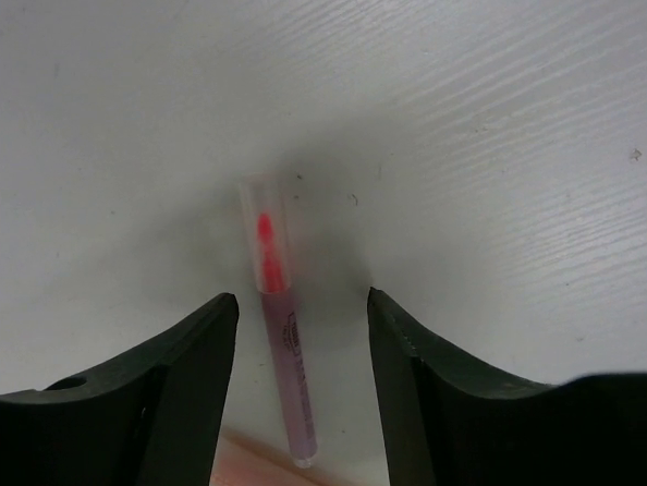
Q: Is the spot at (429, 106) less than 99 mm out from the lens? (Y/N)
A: N
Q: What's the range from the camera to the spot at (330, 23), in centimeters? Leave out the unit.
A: 12.5
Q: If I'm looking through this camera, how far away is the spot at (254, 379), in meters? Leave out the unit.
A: 0.172
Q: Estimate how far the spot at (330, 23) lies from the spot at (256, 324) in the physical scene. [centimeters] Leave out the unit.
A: 10.5
